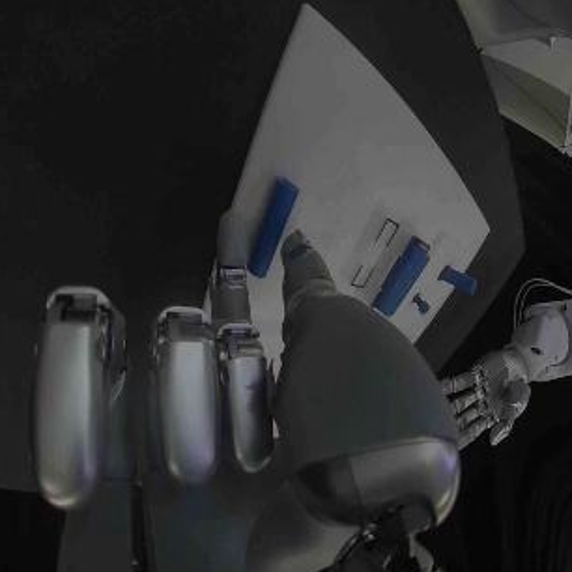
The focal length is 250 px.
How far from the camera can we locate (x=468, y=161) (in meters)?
0.223

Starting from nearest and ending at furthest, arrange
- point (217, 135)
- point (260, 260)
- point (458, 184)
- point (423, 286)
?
1. point (217, 135)
2. point (260, 260)
3. point (458, 184)
4. point (423, 286)

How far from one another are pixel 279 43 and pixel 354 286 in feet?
0.545

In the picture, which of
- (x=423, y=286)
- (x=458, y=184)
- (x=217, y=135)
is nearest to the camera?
(x=217, y=135)

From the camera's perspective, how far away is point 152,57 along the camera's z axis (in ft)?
0.284

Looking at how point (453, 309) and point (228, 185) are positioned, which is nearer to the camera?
point (228, 185)

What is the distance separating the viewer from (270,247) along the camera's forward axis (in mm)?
153

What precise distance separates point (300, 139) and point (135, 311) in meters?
0.139

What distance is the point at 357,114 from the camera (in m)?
0.147

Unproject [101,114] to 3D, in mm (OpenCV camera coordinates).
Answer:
(-85, -65, 89)

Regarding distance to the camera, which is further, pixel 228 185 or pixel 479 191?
pixel 479 191

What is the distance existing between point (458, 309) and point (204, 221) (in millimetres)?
506

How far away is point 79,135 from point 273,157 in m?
0.105

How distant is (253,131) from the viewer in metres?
0.126

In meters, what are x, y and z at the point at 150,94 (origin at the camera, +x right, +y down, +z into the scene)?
(-0.062, -0.072, 0.095)

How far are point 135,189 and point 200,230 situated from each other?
4.3cm

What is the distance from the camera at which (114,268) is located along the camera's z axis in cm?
13.1

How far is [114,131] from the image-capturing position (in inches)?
3.77

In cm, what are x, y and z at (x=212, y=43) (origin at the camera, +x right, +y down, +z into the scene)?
(-3.3, -9.1, 9.5)

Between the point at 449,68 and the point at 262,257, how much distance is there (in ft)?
0.645

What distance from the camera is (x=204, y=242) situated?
0.149 meters

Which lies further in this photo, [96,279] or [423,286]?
[423,286]

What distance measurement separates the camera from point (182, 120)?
10.8cm
